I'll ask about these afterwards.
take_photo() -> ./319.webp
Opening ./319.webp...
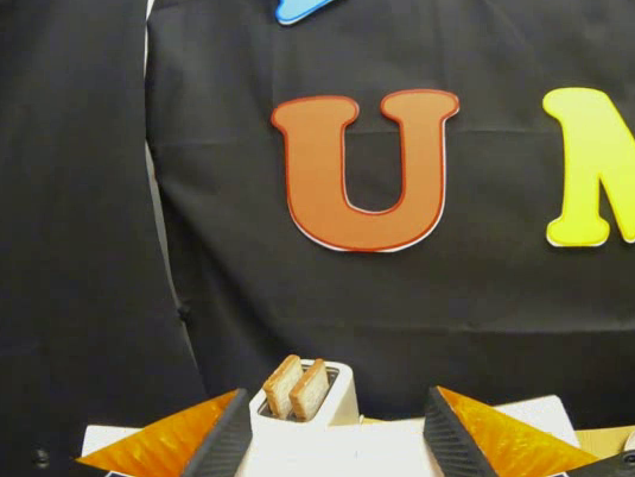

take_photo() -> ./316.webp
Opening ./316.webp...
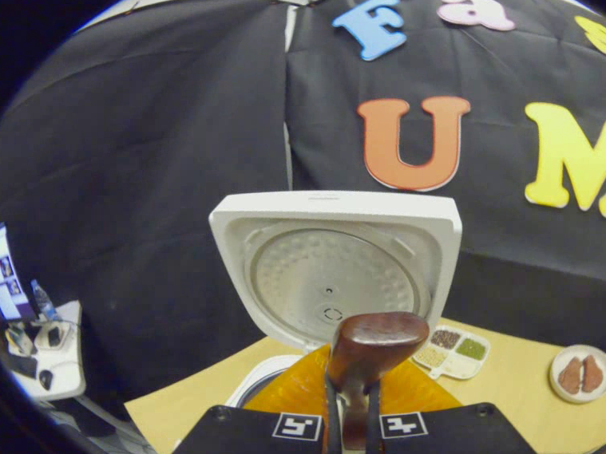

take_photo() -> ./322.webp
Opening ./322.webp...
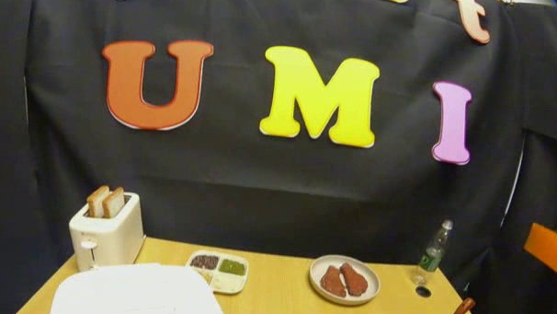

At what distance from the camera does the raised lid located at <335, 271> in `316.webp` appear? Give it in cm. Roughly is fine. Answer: 23 cm
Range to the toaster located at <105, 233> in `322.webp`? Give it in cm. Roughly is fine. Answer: 48 cm
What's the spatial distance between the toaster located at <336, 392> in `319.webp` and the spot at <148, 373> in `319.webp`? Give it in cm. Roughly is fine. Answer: 40 cm
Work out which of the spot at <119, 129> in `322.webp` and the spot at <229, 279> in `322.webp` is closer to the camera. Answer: the spot at <229, 279> in `322.webp`
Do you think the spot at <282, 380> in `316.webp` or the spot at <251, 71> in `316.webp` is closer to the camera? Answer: the spot at <282, 380> in `316.webp`
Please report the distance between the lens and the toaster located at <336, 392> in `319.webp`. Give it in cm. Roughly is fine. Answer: 46 cm
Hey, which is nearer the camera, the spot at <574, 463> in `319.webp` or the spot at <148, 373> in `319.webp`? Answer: the spot at <574, 463> in `319.webp`
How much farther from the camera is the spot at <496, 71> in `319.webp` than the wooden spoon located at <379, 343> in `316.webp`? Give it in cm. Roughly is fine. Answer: 42 cm
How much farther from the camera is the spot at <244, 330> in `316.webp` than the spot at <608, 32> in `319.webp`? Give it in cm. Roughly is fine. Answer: 48 cm
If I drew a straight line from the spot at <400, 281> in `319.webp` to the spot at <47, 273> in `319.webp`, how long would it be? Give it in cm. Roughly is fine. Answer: 58 cm
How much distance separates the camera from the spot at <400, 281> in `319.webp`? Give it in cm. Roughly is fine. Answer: 58 cm
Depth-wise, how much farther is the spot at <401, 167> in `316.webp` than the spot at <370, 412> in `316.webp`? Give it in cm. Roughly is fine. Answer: 58 cm
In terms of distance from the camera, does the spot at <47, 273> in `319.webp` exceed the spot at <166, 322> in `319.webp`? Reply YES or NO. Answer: NO
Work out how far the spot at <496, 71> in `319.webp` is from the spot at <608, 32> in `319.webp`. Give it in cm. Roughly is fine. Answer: 23 cm
